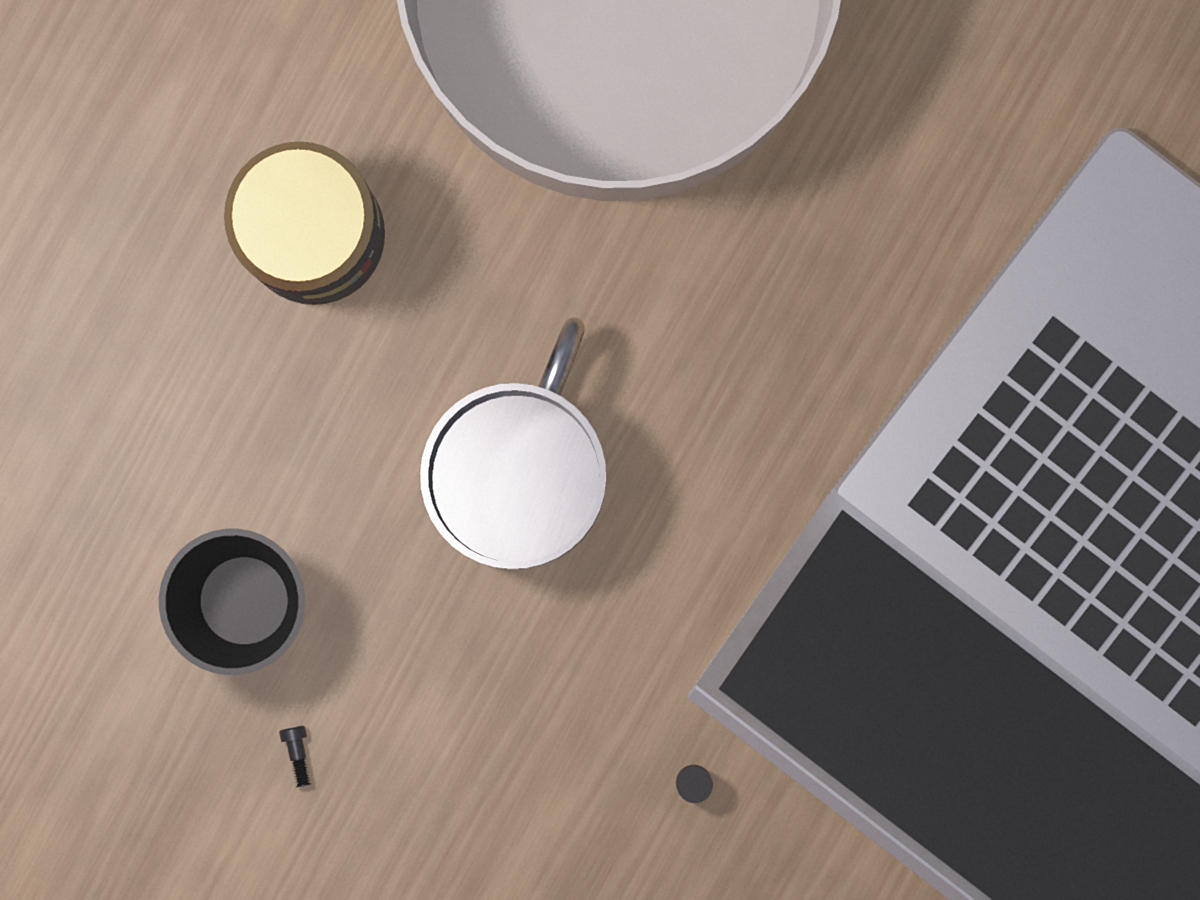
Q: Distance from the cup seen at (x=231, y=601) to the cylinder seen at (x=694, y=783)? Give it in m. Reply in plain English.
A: Around 0.2 metres, point to point.
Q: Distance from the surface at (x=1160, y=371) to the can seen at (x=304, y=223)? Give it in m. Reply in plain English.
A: Around 0.4 metres, point to point.
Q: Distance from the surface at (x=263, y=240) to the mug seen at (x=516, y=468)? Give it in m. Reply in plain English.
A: Around 0.2 metres, point to point.
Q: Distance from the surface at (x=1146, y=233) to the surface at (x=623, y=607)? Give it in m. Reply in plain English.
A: Around 0.3 metres, point to point.
